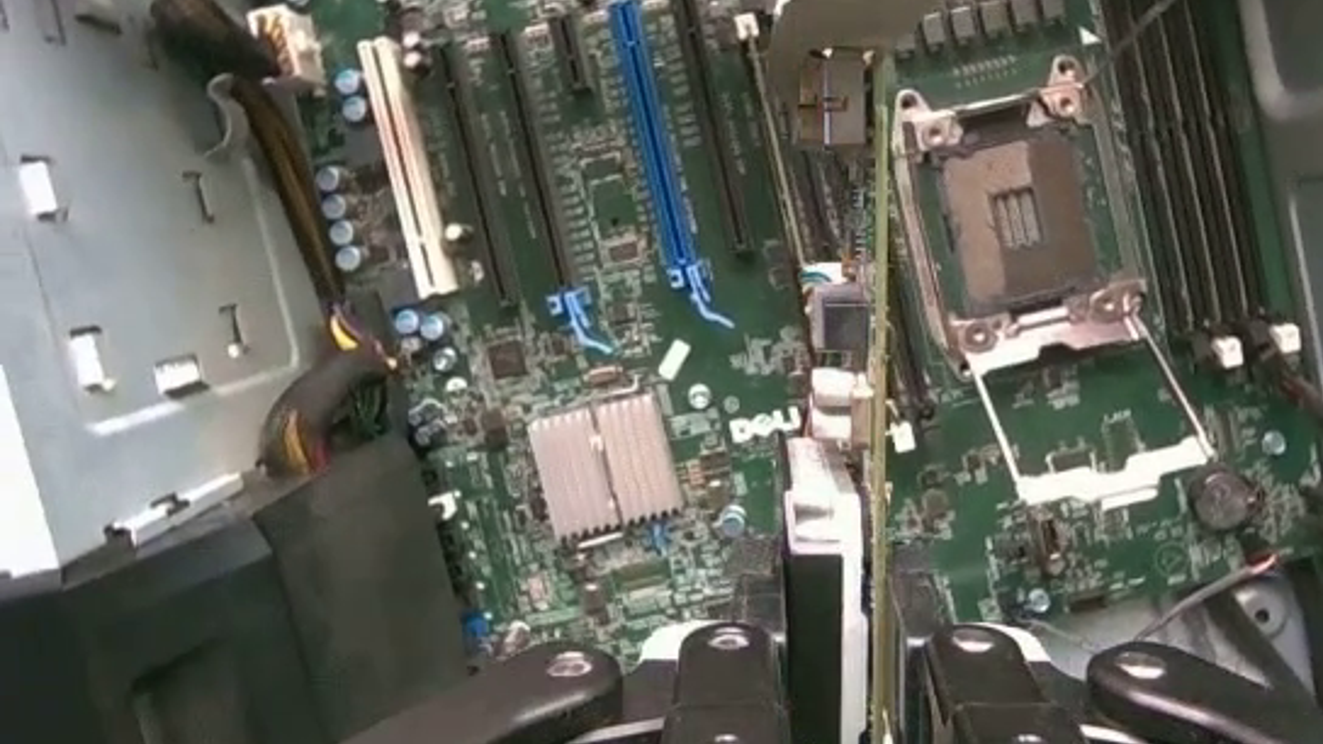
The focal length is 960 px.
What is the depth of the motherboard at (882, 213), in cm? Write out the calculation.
Real size ≈ 30.3 cm
Edges: (396, 329), (1252, 126)
Size in pixels = sqrt((1252 - 396)^2 + (329 - 126)^2) = 880 px
Distance from the camera = focal length * real size / size in pixels = 960 * 30.3 / 880 = 33.1 cm
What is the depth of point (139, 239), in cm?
23.5
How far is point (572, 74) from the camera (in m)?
0.317
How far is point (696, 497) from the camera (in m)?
0.333
